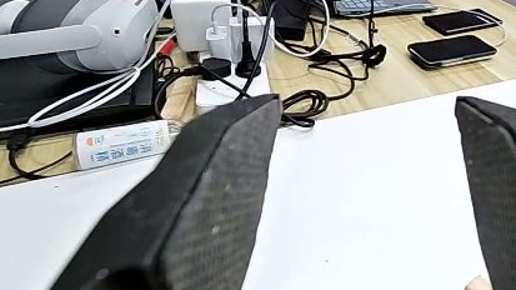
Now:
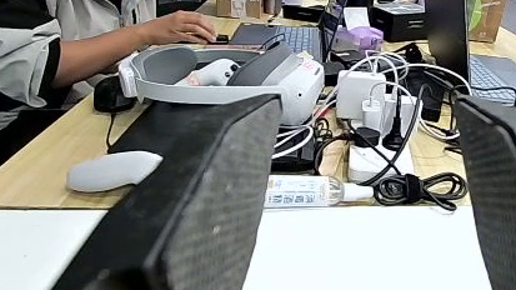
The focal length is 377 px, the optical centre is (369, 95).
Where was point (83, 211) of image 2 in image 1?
out of view
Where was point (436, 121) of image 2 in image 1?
[300, 40]
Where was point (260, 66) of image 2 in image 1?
[55, 2]
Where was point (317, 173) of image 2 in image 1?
[159, 117]
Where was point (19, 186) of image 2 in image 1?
out of view
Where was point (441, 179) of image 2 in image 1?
[300, 97]
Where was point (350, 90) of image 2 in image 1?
[188, 18]
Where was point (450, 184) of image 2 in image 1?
[310, 101]
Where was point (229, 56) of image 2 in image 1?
out of view
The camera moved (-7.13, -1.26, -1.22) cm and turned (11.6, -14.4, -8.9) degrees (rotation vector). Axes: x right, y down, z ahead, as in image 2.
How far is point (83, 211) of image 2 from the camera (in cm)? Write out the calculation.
In image 1: out of view, so can't triangulate
Depth by eye ~ 41.1 cm
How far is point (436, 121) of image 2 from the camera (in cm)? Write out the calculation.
In image 1: (300, 40)
Lens distortion: small
With the camera's turn undone = (300, 40) rotated by (-11.6, 14.4, 8.9) degrees = (399, 115)
Parallax in x = 399 - 436 = -37 px
Pixels from centre = 399 - 369 = 30 px
Depth = (focal length * move right - pixels from centre * move ahead) / parallax = (377 * (-7.13) - 30 * (-1.22)) / (-37) = (-2688.01 - (-36.6)) / (-37) = -2651.41 / (-37) = 71.7 cm
